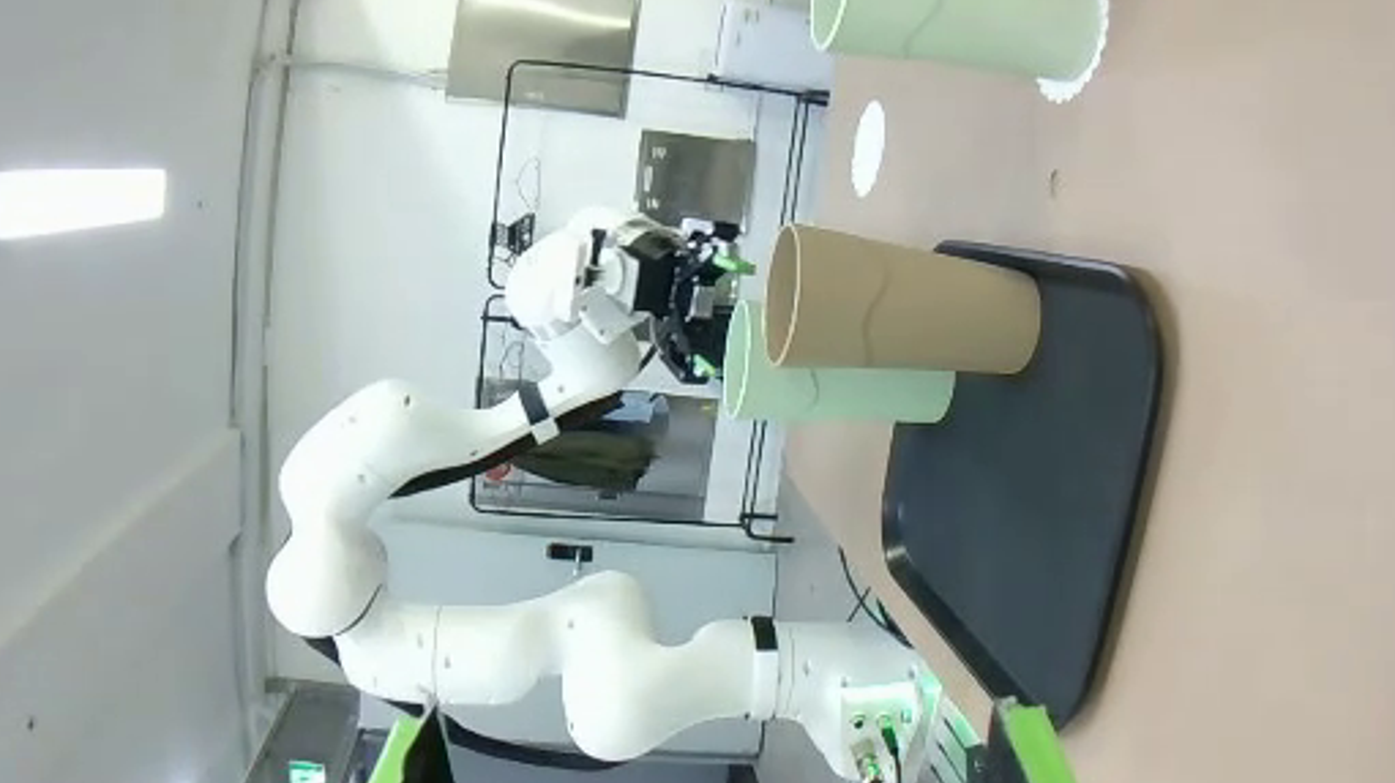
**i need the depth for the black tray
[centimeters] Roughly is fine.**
about 60 cm

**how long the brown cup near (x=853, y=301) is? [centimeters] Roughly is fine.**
about 17 cm

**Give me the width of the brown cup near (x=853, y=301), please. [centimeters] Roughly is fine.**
about 7 cm

